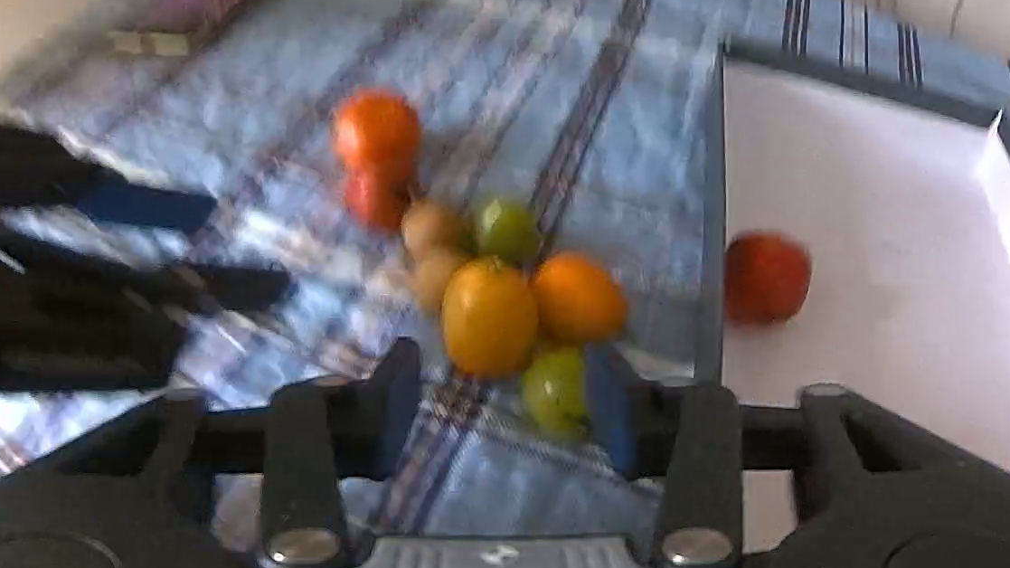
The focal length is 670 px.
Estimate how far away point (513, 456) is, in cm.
19.5
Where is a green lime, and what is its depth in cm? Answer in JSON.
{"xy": [554, 398], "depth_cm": 19.5}
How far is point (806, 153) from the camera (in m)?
0.309
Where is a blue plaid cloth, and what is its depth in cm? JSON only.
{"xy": [549, 42], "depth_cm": 37.9}
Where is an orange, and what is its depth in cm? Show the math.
Location: (580, 300)
Endpoints: (537, 306), (620, 288)
Span in pixels = sqrt((620 - 537)^2 + (306 - 288)^2) = 85 px
True span ≈ 2.9 cm
Distance from the camera = focal length * true span / span in pixels = 670 * 2.9 / 85 = 22.9 cm
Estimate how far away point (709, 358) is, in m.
0.188
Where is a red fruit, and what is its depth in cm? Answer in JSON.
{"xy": [765, 267], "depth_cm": 22.0}
